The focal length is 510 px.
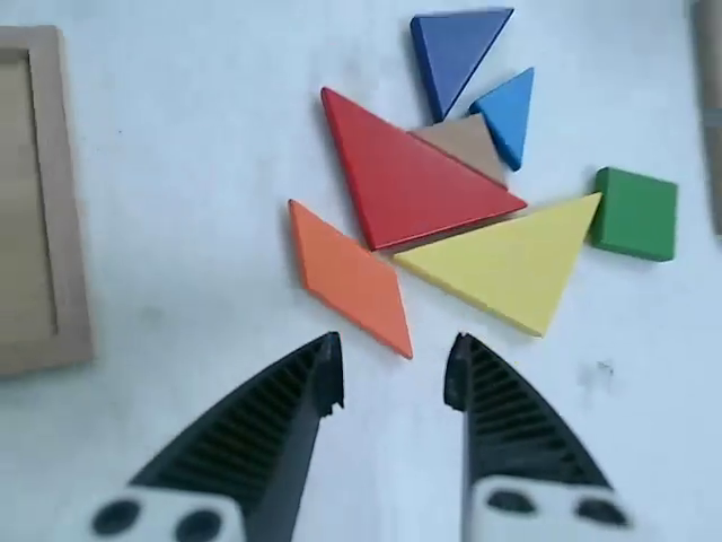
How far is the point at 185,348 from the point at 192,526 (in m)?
0.127

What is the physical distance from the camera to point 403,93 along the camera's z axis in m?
0.227

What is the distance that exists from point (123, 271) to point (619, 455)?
22.0 cm

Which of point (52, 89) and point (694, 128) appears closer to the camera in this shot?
point (52, 89)

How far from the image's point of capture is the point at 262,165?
0.207 m

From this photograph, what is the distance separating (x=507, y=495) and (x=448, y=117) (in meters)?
0.185

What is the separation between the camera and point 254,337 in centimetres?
20.0

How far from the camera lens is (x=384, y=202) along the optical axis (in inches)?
8.46

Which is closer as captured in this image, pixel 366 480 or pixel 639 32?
pixel 366 480

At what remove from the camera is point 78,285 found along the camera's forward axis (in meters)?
0.186

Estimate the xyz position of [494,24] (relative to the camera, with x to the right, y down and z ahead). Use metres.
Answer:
(0.065, -0.111, 0.240)

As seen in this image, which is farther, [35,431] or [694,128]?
[694,128]

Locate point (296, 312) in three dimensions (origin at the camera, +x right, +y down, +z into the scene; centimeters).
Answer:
(-2.3, 2.0, 20.5)

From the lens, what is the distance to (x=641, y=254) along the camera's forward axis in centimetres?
24.4

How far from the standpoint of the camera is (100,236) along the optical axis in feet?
0.625

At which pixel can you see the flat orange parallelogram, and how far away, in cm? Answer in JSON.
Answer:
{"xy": [348, 274], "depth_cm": 20.8}

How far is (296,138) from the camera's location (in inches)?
8.35
